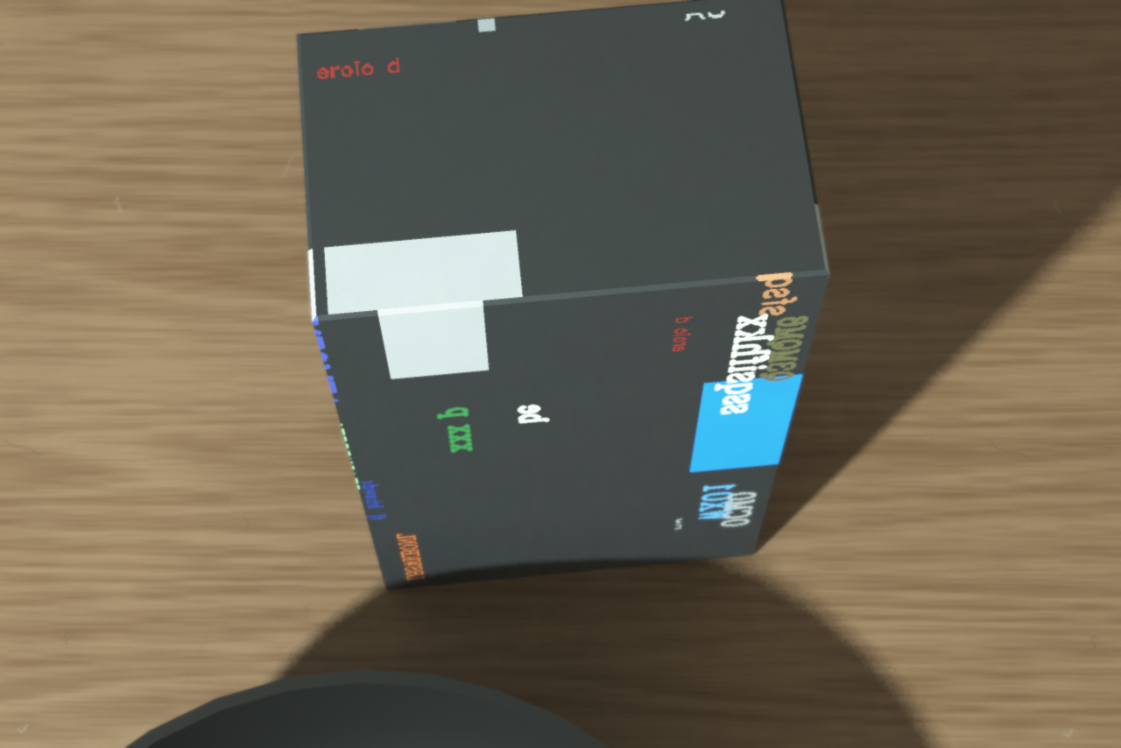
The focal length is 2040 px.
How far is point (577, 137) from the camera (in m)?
0.382
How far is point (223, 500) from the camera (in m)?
0.530
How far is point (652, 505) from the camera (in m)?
0.479
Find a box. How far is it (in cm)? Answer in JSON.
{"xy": [561, 281], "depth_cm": 37.0}
